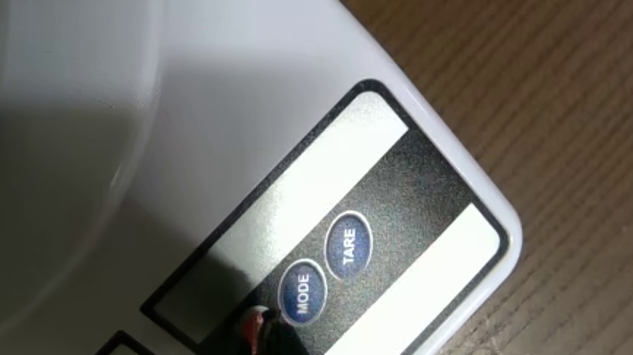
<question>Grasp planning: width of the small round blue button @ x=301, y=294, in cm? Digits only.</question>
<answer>1.1</answer>
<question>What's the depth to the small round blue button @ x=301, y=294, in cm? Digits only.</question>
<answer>10.4</answer>
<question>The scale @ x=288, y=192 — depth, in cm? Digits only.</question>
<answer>9.9</answer>
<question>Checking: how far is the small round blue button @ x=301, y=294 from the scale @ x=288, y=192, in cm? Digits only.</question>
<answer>2.3</answer>
